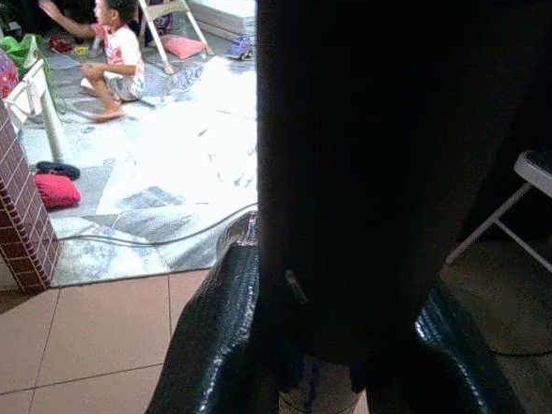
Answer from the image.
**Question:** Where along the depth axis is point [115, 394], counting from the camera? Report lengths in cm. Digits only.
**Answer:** 84.2

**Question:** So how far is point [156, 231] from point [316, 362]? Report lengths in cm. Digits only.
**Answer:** 126.1

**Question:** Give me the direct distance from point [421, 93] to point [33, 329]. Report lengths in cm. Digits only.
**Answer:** 112.9

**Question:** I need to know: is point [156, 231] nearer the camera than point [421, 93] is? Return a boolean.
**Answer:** False

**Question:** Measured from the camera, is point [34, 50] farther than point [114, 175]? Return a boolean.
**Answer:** False

